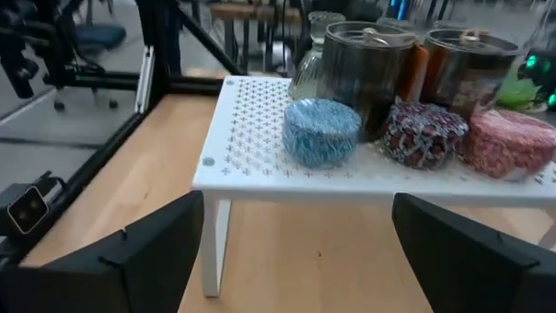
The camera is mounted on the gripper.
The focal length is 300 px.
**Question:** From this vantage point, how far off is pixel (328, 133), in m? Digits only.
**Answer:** 0.217

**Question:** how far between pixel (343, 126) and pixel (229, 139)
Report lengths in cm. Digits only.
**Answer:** 10.3

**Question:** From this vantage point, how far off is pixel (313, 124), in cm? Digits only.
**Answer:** 22.4

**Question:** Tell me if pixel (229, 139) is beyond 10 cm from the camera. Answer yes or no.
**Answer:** yes

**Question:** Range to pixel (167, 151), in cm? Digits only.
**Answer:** 51.5

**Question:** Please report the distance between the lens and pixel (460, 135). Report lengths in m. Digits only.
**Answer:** 0.228

